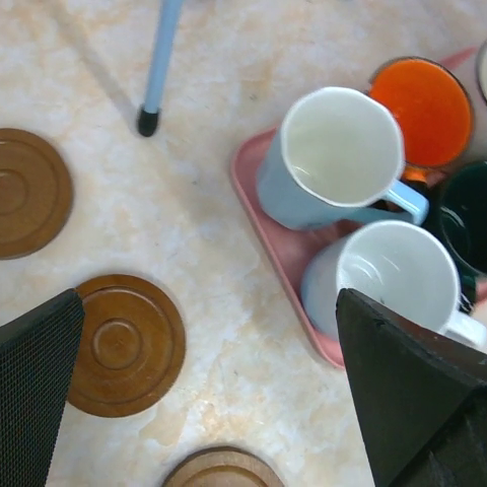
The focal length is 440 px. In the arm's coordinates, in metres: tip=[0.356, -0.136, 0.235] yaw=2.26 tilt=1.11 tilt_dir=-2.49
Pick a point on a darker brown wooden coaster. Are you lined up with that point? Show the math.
Darker brown wooden coaster: pixel (131, 345)
Where the gripper would land if lowered vertically: (186, 329)
Gap right in the image ≈ -0.043 m
Gap up in the image ≈ -0.013 m
Image right, in the arm's axes = (cos(yaw), sin(yaw)) = (cos(2.26), sin(2.26)) = (-0.636, 0.772)
Image up, in the arm's axes = (-sin(yaw), cos(yaw)) = (-0.772, -0.636)
Move = gap right · image right + gap up · image up = -0.043 · (-0.636, 0.772) + (-0.013) · (-0.772, -0.636) = (0.037, -0.025) m
New position = tip + move = (0.356, -0.136) + (0.037, -0.025) = (0.393, -0.161) m
Length of the move = √(0.037² + (-0.025)²) = 0.045 m
Lined up (within 0.02 m)? 0.045 ≥ 0.02, so no
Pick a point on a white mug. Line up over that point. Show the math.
White mug: pixel (332, 167)
Where the gripper would land if lowered vertically: (186, 329)
Gap right in the image ≈ 0.112 m
Gap up in the image ≈ 0.124 m
Image right, in the arm's axes = (cos(yaw), sin(yaw)) = (cos(2.26), sin(2.26)) = (-0.636, 0.772)
Image up, in the arm's axes = (-sin(yaw), cos(yaw)) = (-0.772, -0.636)
Move = gap right · image right + gap up · image up = 0.112 · (-0.636, 0.772) + 0.124 · (-0.772, -0.636) = (-0.167, 0.008) m
New position = tip + move = (0.356, -0.136) + (-0.167, 0.008) = (0.189, -0.128) m
Length of the move = √((-0.167)² + 0.008²) = 0.167 m
Lined up already (within 0.02 m)? 0.167 ≥ 0.02, so no
